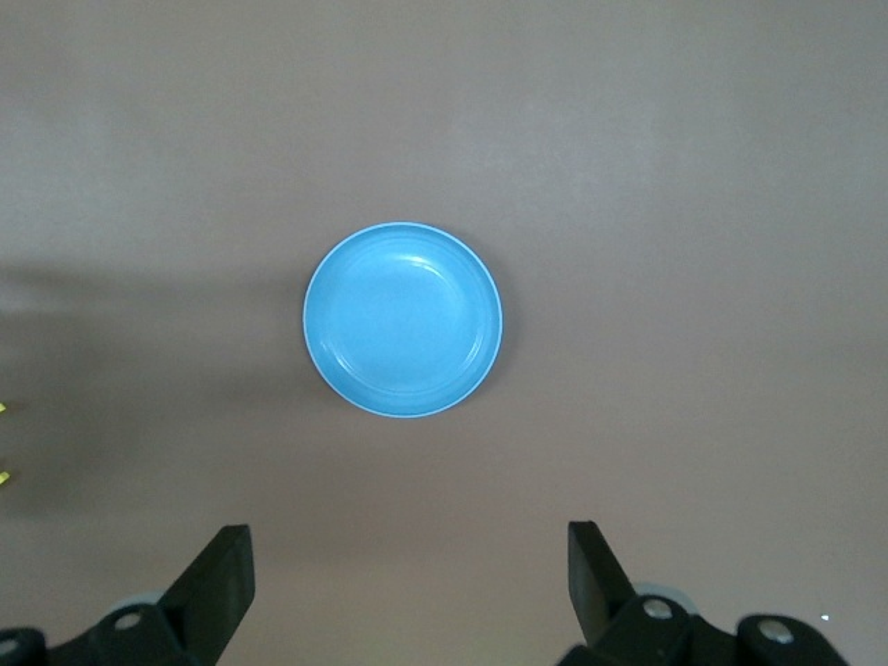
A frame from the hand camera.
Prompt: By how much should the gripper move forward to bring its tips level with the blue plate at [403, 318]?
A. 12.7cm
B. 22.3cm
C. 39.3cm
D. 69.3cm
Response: C

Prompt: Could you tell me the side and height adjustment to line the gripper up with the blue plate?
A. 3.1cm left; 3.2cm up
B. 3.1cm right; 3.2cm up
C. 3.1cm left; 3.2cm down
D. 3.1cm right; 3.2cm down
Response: A

